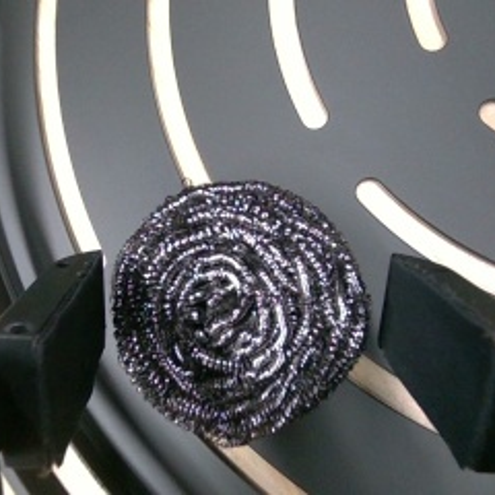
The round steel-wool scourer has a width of 1.9 in.
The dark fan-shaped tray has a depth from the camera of 5.2 in.
